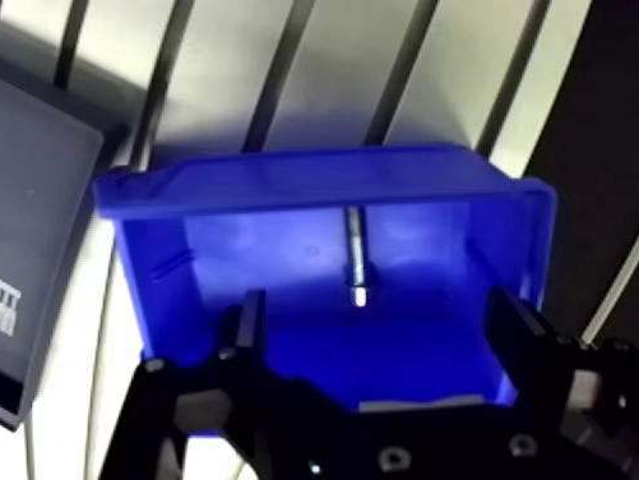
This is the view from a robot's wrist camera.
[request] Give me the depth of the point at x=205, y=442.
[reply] 28.7 centimeters
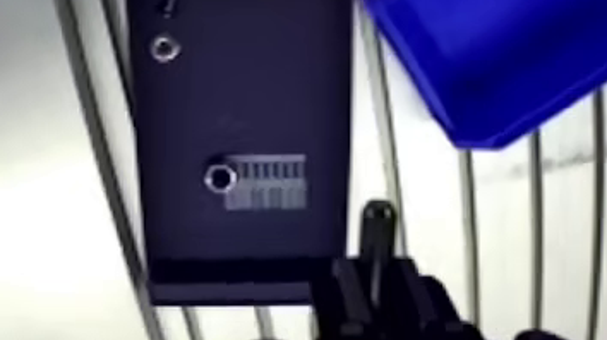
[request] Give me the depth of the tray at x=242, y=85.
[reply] 39.2 centimeters
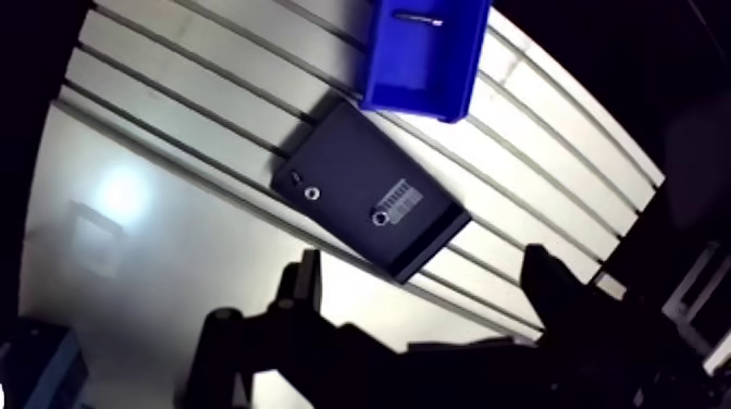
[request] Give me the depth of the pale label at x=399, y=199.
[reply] 49.5 centimeters
